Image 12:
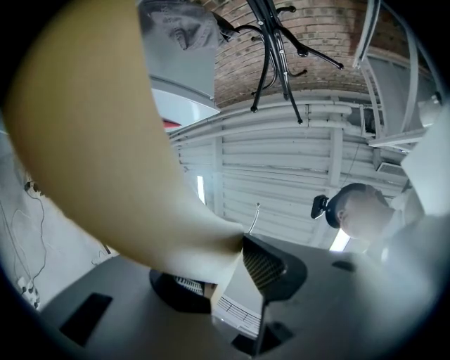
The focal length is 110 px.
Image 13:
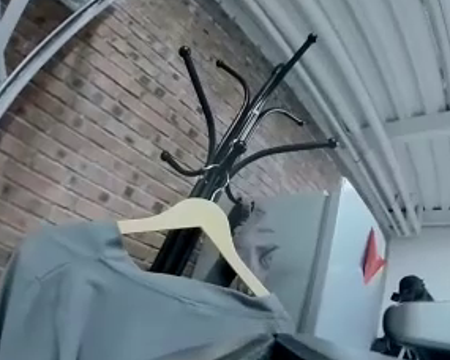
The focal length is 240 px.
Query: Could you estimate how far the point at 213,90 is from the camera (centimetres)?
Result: ~119.9 centimetres.
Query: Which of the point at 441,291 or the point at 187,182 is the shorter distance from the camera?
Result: The point at 187,182.
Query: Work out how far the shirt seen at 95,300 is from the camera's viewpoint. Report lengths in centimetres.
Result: ~27.9 centimetres.
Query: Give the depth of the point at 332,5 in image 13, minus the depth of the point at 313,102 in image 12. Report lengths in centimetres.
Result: 55.4 centimetres.
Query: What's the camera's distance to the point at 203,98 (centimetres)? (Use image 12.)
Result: ~34.0 centimetres.
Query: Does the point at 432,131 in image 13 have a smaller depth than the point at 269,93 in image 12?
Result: No.
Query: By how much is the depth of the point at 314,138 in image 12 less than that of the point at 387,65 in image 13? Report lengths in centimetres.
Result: 29.6 centimetres.
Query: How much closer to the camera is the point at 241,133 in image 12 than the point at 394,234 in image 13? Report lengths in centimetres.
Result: 104.5 centimetres.
